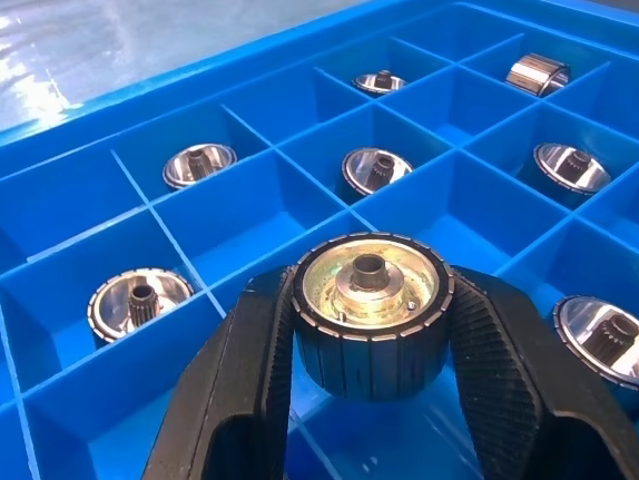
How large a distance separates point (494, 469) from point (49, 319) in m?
0.158

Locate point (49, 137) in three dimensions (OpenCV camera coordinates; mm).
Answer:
(-107, -41, 172)

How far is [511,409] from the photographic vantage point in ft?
0.209

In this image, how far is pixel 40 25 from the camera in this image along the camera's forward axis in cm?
43.6

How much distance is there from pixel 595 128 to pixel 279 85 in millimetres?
145

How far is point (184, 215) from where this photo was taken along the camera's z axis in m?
0.174

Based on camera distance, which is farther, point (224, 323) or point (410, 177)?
point (410, 177)

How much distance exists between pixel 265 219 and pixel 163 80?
7.6cm

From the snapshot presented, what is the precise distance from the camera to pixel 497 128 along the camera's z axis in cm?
18.5

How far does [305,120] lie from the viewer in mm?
244

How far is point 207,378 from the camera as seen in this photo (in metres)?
0.063

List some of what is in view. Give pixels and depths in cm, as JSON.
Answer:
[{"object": "roller", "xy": [371, 316], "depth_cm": 8.6}]

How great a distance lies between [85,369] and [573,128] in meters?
0.205

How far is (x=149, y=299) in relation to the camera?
150 mm

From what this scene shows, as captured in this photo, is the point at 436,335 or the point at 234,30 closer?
the point at 436,335

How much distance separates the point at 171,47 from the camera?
14.70 inches

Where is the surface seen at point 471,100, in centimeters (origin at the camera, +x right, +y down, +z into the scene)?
(7.7, -7.1, 22.3)

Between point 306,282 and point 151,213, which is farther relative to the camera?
point 151,213
